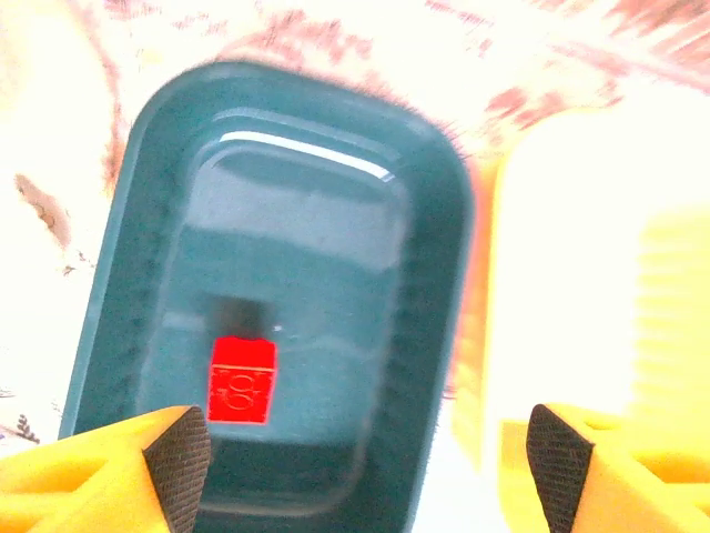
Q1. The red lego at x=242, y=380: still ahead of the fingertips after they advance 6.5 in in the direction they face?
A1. nope

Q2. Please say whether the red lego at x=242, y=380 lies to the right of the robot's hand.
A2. nope

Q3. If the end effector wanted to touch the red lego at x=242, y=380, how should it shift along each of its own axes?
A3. left 2.5 in, down 3.1 in, forward 4.2 in

